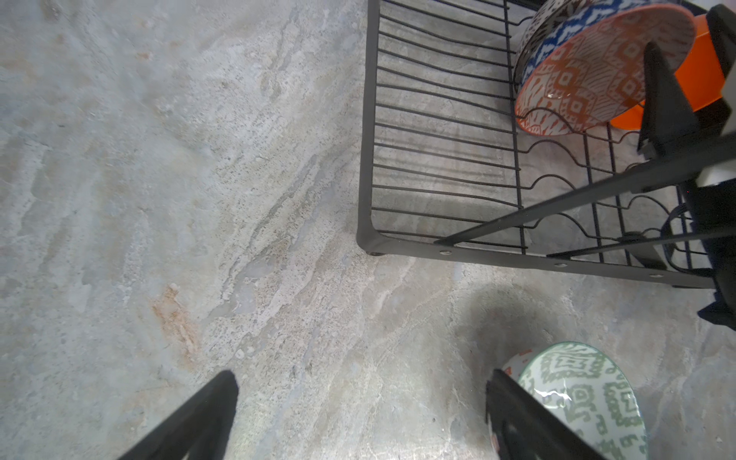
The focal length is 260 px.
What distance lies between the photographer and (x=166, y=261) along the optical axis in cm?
18.5

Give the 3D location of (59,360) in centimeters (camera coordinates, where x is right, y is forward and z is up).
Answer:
(-19.3, 16.3, -7.5)

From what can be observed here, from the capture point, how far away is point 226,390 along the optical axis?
0.282 ft

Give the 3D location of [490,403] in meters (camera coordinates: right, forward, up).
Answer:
(0.046, 0.093, -0.057)

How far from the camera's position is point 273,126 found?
220 millimetres

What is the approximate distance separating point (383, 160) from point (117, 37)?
23.1 cm

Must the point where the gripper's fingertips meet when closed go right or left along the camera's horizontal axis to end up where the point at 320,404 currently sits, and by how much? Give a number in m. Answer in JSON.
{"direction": "left", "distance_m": 0.031}

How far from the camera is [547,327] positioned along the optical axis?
24.8cm

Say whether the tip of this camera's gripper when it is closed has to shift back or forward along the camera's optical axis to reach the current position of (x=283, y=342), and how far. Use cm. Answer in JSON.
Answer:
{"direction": "forward", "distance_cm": 9.8}

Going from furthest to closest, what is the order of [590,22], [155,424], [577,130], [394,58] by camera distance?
[577,130] → [394,58] → [590,22] → [155,424]

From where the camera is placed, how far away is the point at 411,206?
0.774ft

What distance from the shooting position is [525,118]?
10.52 inches

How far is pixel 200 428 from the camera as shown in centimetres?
7.2

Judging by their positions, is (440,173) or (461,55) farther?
(461,55)

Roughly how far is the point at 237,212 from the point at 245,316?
2.93 inches

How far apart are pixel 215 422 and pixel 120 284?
15.7 centimetres

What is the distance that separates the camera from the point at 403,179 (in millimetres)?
239

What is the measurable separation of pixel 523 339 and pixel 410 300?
11.7cm

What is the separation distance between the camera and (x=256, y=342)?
19.0 centimetres

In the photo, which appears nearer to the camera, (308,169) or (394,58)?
(308,169)

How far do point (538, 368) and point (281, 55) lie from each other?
0.344 m

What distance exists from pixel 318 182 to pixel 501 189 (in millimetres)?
184

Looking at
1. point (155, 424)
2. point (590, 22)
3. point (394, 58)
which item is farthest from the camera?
point (394, 58)

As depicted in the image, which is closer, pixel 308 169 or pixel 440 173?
pixel 308 169

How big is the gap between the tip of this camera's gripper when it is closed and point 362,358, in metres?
0.117

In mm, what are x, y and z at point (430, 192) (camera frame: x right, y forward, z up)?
(63, 240, 36)

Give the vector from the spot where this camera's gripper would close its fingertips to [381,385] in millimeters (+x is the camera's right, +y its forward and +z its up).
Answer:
(15, 109, -62)
